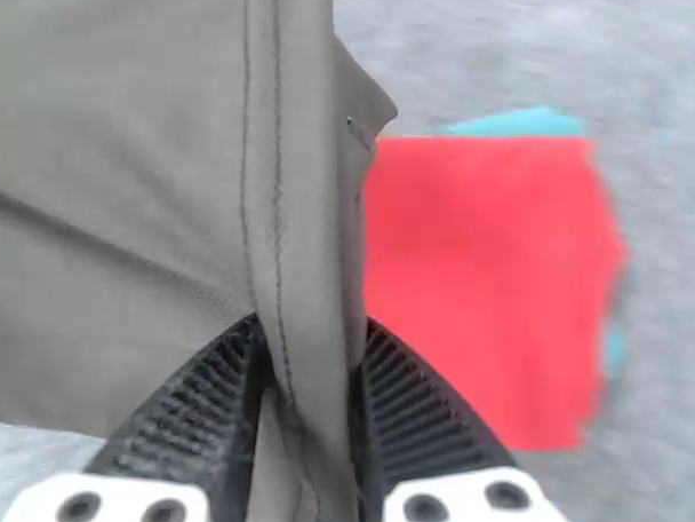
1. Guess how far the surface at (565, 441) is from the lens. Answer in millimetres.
255 mm
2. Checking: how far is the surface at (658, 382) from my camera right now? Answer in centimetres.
27.8 cm
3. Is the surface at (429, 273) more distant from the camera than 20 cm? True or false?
true
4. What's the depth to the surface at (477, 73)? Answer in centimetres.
28.8 cm
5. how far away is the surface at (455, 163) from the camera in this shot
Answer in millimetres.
255 mm
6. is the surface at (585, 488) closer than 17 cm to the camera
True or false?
false
